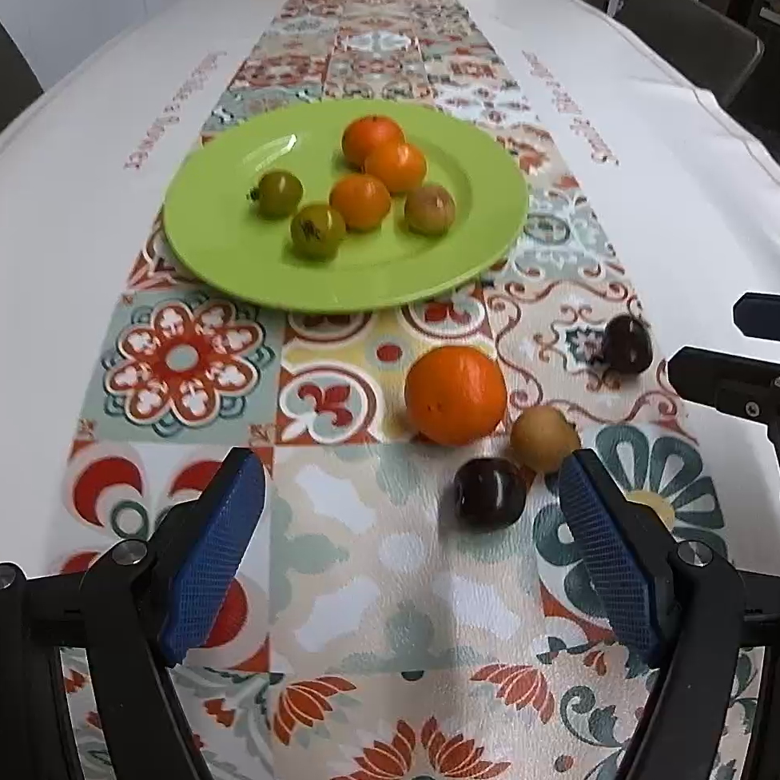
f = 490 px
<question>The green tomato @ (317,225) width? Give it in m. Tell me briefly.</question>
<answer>Width-wise, the green tomato @ (317,225) comes in at 0.028 meters.</answer>
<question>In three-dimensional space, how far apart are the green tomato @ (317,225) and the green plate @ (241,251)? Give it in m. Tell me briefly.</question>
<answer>The distance of the green tomato @ (317,225) from the green plate @ (241,251) is about 0.047 meters.</answer>
